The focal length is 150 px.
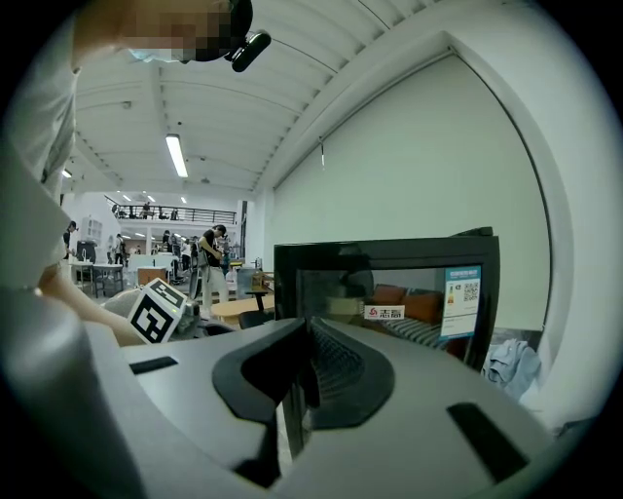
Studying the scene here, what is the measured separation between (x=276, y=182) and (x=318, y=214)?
66.29 inches

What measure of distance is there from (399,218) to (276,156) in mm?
2335

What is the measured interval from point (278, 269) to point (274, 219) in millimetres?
2926

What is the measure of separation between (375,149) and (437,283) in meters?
1.337

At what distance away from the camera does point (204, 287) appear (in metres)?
1.863

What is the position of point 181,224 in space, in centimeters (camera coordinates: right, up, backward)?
(-477.4, 80.0, -431.5)

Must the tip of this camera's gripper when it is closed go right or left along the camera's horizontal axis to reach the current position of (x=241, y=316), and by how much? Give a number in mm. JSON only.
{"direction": "left", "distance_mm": 707}

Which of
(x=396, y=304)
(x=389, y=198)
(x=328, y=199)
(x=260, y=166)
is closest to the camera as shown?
(x=396, y=304)

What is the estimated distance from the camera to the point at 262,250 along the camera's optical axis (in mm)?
3078

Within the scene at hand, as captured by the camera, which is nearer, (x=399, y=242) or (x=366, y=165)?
(x=399, y=242)

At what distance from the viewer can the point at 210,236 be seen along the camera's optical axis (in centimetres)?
193.8

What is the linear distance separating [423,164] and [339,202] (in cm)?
85.4

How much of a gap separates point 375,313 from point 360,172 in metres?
1.345

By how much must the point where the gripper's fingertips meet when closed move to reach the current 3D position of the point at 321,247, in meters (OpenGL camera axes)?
(0.023, 0.052, -0.124)

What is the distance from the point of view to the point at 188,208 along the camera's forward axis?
4.430 meters

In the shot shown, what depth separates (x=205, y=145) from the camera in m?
1.906

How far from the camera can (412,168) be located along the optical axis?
2.771 feet

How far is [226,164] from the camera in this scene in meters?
2.541

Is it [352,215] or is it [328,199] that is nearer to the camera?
[352,215]

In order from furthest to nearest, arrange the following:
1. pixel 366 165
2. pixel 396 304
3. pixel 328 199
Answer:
1. pixel 328 199
2. pixel 366 165
3. pixel 396 304

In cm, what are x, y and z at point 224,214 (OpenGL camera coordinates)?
(-329.6, 119.3, -500.8)

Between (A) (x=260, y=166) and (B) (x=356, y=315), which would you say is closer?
(B) (x=356, y=315)

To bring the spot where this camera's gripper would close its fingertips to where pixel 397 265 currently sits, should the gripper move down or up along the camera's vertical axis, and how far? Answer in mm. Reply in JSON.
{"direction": "up", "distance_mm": 26}

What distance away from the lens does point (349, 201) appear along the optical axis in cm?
135.0

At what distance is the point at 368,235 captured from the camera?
1183mm

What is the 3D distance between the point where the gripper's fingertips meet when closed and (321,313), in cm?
12.9

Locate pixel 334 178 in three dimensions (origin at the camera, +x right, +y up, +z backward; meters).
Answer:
(0.254, 0.751, -1.533)
